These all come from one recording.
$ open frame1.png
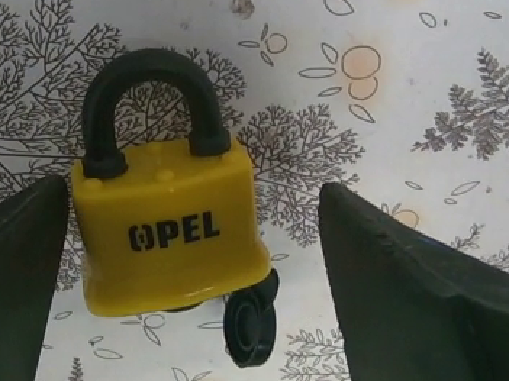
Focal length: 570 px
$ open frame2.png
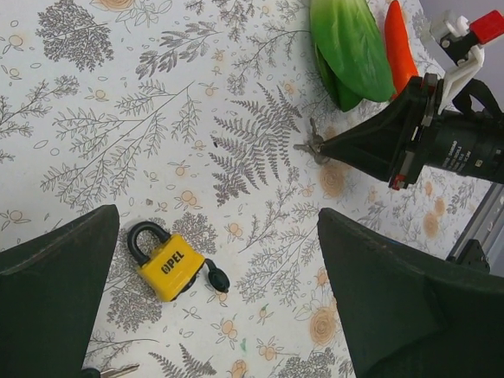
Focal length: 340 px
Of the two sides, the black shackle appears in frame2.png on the left.
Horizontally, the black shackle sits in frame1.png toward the left.
